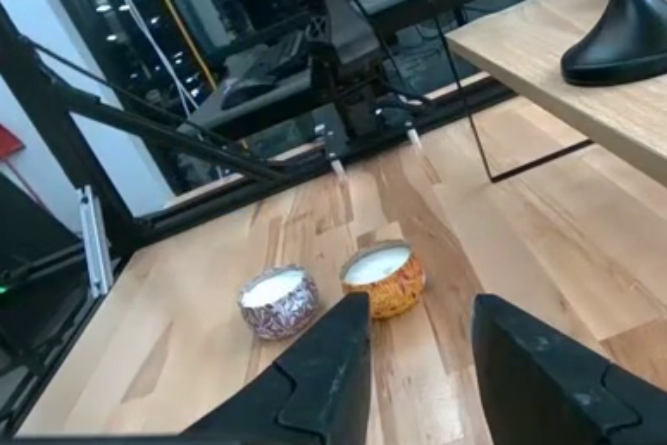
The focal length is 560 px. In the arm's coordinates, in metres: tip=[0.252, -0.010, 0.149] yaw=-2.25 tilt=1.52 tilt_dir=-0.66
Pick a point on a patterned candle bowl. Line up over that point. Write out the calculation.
Patterned candle bowl: at (281, 302)
Where the gripper would land: below the picture
Offset right in the picture ≈ -0.143 m
Offset up in the picture ≈ 0.274 m
Picture right, in the arm's axes = (cos(yaw), sin(yaw)) = (cos(-2.25), sin(-2.25)) = (-0.628, -0.778)
Picture up, in the arm's axes = (-sin(yaw), cos(yaw)) = (0.778, -0.628)
Move = offset right * picture right + offset up * picture up = -0.143 * (-0.628, -0.778) + 0.274 * (0.778, -0.628) = (0.303, -0.061) m
New position = tip + move = (0.252, -0.010) + (0.303, -0.061) = (0.555, -0.071) m
Length of the move = sqrt(0.303^2 + (-0.061)^2) = 0.309 m
Lined up before moving (within 0.02 m)? 0.309 >= 0.02, so no
